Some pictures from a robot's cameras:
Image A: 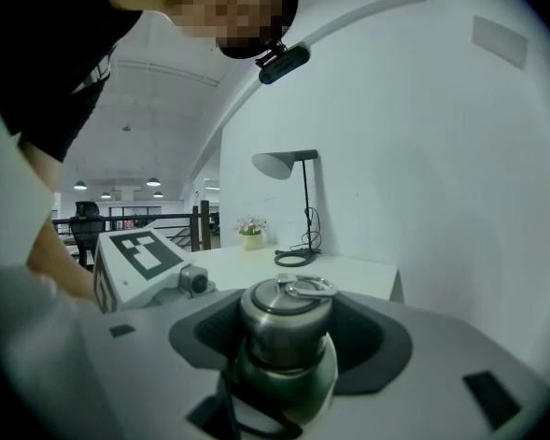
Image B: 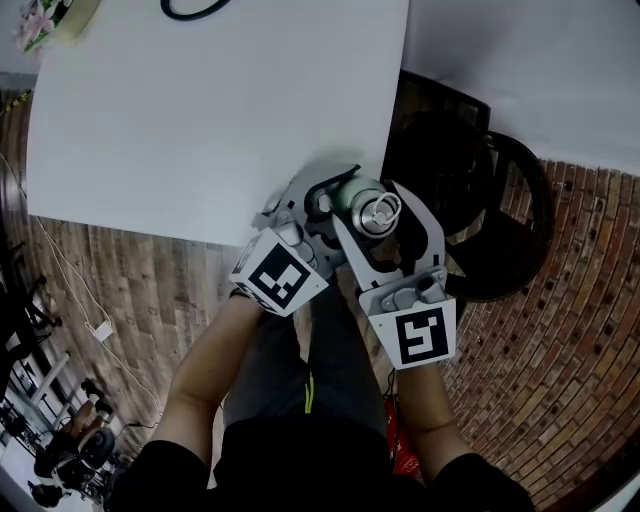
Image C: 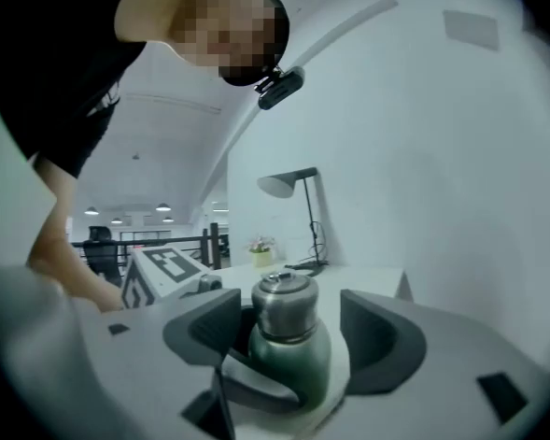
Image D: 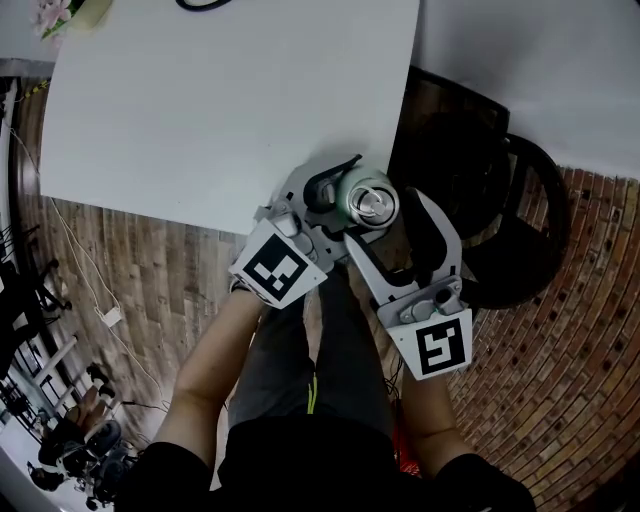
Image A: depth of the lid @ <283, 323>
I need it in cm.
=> Estimated at 7.4 centimeters.
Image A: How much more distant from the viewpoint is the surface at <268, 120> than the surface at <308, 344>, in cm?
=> The gap is 82.7 centimeters.
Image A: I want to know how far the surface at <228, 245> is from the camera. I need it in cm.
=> Roughly 149.4 centimeters.
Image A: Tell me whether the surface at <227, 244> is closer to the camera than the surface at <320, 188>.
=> No.
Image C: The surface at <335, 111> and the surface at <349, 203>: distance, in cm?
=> Around 46.8 centimeters, point to point.
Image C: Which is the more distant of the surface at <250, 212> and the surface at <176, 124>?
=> The surface at <176, 124> lies farther out.
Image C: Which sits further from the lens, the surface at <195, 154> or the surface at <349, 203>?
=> The more distant is the surface at <195, 154>.
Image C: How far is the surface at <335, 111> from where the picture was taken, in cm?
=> About 55.2 centimeters.
